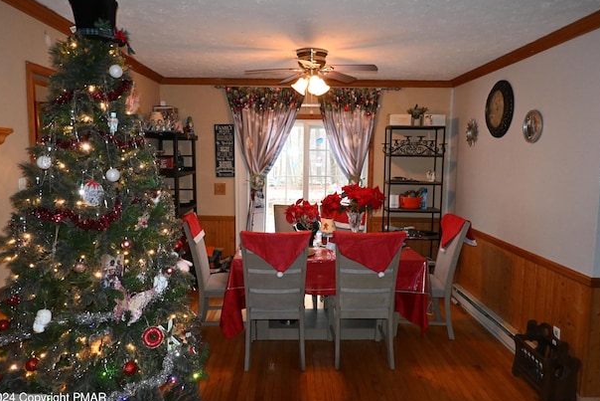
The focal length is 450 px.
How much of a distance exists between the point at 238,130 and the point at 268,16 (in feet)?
8.62

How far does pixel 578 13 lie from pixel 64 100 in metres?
3.04

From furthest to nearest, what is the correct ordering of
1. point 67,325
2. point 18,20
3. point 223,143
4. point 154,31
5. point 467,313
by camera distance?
point 223,143 > point 467,313 > point 154,31 > point 18,20 > point 67,325

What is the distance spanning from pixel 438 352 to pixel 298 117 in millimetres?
3165

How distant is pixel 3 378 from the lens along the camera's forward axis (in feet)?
6.85

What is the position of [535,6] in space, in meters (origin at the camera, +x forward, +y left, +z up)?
(2.73, -1.42, 1.16)

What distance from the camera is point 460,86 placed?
17.4 ft

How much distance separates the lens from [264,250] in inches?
126

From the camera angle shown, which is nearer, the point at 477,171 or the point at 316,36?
the point at 316,36

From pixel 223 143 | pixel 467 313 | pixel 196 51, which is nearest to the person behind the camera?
pixel 196 51

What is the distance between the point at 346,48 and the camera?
3776 mm

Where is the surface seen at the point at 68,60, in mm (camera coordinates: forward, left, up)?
(2071, 1064, 642)

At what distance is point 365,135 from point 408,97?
2.37ft

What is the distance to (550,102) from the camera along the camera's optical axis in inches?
136

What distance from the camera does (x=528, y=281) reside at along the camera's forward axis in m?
3.69

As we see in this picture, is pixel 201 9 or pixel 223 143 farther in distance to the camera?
pixel 223 143

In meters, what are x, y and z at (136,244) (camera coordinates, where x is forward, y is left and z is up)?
(2.16, 0.79, -0.21)

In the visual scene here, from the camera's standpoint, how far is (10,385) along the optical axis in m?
2.10

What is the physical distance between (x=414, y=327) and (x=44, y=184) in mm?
3421

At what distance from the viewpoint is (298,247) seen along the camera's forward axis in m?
3.22

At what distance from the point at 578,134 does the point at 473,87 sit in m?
1.99

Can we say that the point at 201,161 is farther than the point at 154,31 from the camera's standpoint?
Yes

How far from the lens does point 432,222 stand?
5513 mm
